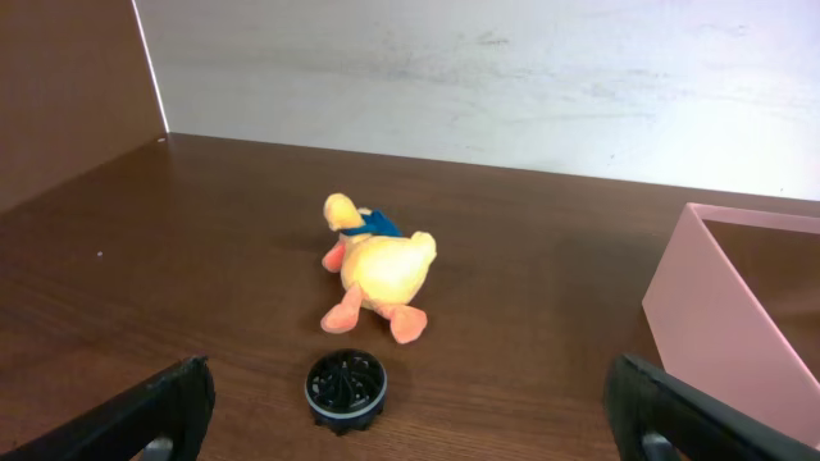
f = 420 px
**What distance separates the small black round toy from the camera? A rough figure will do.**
About 0.26 metres.

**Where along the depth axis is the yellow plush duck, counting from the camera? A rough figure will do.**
About 0.32 metres.

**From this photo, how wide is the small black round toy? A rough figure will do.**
About 0.05 metres.

